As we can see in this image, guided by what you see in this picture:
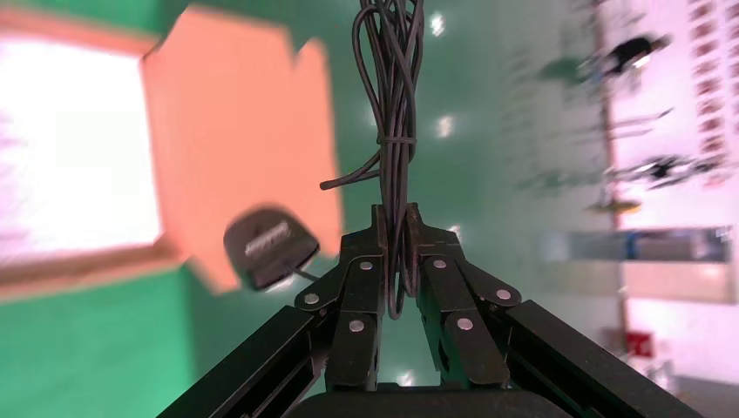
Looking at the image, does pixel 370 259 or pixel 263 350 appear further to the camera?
pixel 370 259

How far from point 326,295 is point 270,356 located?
0.026 metres

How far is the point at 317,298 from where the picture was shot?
10.4cm

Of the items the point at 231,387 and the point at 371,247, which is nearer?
the point at 231,387

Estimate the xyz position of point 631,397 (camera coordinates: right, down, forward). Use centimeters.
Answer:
(4.8, 3.4, 7.0)

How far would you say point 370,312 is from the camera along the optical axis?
0.312 feet

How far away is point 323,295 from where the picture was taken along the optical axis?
0.344ft

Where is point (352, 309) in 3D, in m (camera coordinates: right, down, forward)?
(-0.005, 0.024, 0.097)

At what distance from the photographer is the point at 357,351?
82 millimetres

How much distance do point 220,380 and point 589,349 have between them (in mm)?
78

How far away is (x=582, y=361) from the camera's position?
78 millimetres

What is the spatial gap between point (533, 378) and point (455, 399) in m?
0.036

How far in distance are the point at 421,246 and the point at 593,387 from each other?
0.210 ft

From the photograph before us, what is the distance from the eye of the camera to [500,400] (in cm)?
6.6

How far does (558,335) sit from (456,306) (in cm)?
2.4

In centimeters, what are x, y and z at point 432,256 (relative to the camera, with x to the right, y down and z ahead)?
(1.9, 1.4, 12.1)

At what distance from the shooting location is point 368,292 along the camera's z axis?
0.342 feet

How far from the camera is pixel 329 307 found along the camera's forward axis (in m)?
0.103

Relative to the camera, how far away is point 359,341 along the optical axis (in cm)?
8.5

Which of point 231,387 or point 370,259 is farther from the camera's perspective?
point 370,259
